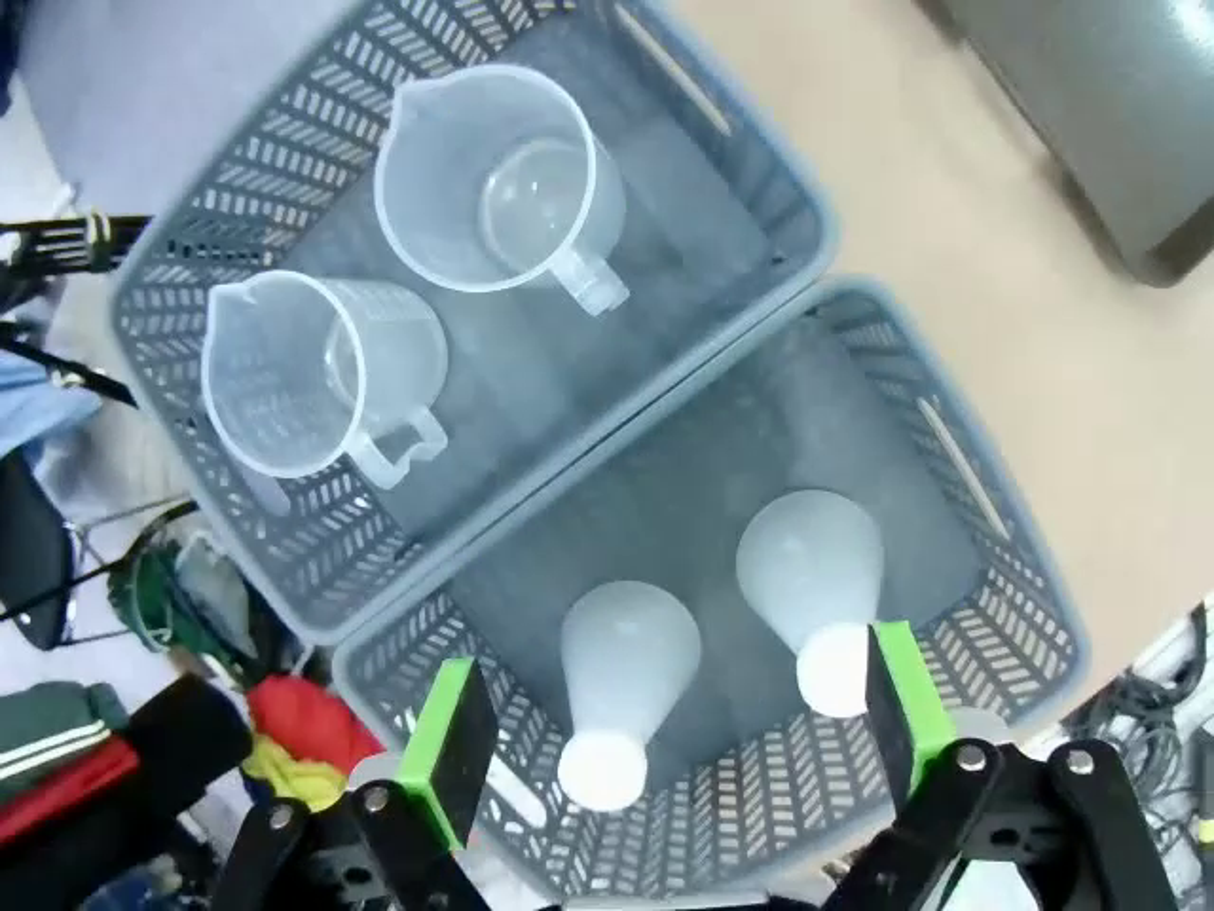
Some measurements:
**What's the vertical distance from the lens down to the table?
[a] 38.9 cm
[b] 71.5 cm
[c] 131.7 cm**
[a] 38.9 cm

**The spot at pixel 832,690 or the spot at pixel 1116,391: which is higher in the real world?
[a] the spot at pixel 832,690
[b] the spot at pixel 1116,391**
[a] the spot at pixel 832,690

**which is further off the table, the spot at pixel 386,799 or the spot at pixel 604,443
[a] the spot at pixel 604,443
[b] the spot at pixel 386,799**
[b] the spot at pixel 386,799

